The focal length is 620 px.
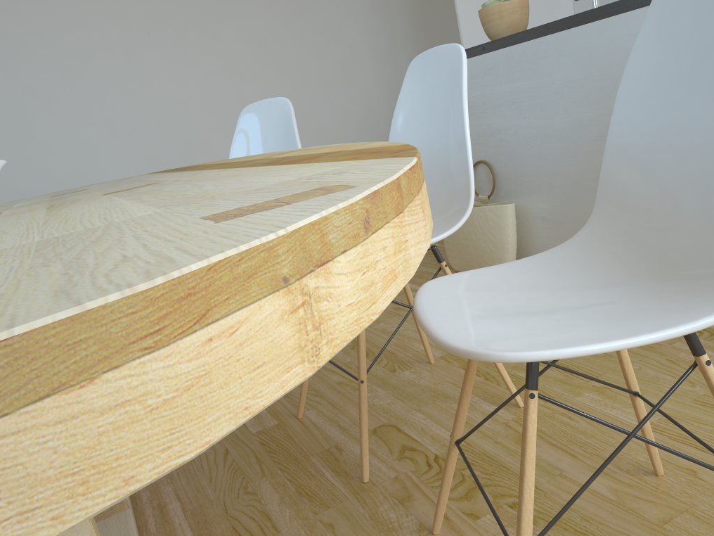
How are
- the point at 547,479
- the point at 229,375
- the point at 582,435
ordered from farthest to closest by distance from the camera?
the point at 582,435, the point at 547,479, the point at 229,375

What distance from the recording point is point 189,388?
23cm

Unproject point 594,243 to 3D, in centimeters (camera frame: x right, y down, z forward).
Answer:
(40, -4, 105)

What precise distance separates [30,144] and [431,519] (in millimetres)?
3860

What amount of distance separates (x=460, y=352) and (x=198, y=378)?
21.6 inches

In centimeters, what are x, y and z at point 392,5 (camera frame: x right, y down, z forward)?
(30, -217, 504)

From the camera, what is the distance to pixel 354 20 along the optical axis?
4.92m

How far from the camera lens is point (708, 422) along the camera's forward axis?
1334mm

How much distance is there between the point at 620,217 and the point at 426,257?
2195 millimetres

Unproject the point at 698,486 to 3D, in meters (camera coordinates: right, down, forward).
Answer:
(0.62, 0.39, 1.15)

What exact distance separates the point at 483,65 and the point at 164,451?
2.46 meters

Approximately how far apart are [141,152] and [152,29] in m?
0.87

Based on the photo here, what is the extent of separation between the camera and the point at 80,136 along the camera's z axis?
13.7 feet

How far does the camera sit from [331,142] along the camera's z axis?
4964 millimetres

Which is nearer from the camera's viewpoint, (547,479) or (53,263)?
(53,263)

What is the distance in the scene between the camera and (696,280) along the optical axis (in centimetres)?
82

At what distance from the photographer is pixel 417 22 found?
5167 millimetres

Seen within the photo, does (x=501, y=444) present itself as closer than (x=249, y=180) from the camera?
No

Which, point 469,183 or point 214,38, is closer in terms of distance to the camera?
point 469,183

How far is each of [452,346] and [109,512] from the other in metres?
0.90

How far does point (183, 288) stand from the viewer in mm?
226

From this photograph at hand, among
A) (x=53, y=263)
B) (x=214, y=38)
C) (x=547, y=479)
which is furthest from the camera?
(x=214, y=38)

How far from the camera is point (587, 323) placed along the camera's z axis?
2.66 feet
